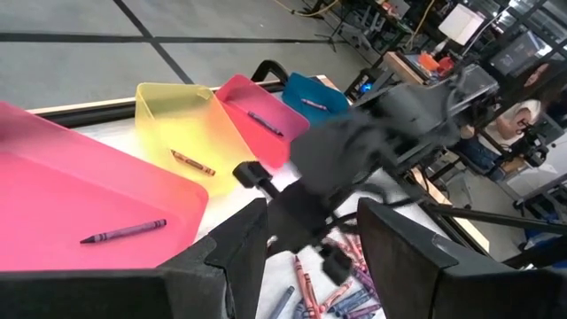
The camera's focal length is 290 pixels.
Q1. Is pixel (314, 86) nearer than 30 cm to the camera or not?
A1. no

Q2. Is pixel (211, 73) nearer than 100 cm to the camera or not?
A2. no

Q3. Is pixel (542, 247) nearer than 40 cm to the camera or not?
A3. no

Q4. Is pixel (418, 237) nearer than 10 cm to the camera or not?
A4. yes

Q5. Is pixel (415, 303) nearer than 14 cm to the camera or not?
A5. yes

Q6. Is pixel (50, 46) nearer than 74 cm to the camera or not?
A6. no

